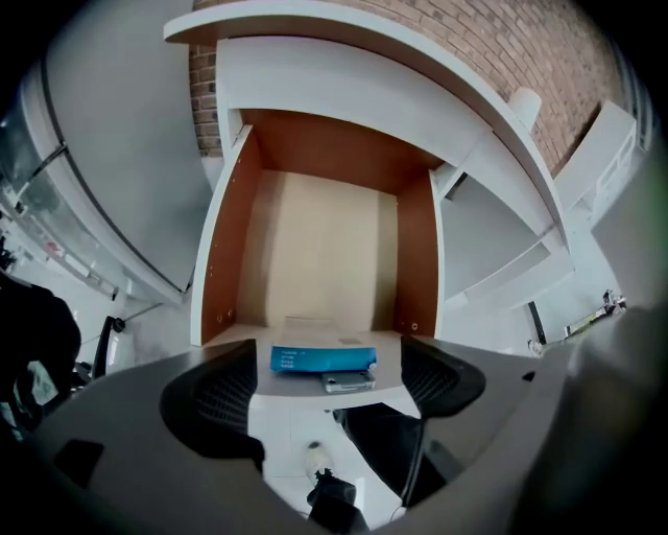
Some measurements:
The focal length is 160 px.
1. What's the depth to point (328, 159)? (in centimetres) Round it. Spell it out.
Twenty-three centimetres.
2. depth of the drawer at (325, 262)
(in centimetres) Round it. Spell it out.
Twenty-six centimetres.
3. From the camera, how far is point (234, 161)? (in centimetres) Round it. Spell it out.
Fifteen centimetres.
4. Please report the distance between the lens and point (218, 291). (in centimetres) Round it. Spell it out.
Sixteen centimetres.
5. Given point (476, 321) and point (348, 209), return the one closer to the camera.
Point (348, 209).
